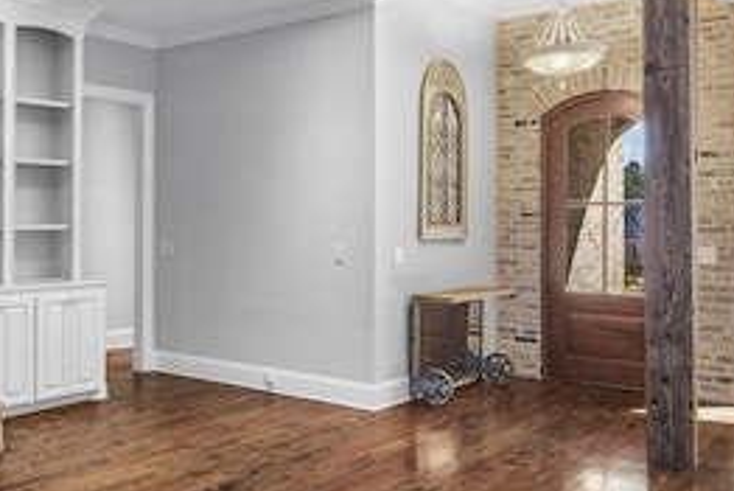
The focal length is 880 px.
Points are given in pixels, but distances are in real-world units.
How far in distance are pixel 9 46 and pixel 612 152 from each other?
473 cm

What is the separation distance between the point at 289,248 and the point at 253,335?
762 millimetres

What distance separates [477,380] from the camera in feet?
24.3

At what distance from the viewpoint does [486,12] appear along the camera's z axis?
24.8 ft

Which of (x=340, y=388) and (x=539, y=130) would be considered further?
(x=539, y=130)

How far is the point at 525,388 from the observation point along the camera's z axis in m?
7.29

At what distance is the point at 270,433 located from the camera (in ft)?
17.8

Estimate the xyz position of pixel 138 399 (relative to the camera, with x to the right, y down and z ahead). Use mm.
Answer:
(-1656, 1119, 6209)

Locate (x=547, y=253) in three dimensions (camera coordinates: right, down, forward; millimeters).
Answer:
(1411, 60, 7768)

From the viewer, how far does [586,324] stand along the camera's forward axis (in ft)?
25.0

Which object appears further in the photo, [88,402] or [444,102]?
[444,102]

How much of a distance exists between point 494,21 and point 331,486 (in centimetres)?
473

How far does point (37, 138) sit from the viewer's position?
6.19 metres

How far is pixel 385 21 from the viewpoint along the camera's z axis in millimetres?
6332

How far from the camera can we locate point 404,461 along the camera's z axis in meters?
4.97

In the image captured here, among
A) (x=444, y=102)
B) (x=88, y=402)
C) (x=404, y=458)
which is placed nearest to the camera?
(x=404, y=458)

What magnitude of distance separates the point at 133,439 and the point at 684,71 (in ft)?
12.0

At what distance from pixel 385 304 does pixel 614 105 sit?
263 centimetres

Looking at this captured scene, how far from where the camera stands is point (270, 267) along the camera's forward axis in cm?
671

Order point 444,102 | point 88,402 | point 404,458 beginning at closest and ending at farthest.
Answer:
1. point 404,458
2. point 88,402
3. point 444,102

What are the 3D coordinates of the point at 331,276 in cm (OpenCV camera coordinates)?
(-28, 22, 643)

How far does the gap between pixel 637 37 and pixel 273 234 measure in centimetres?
321

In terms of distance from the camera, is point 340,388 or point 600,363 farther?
point 600,363
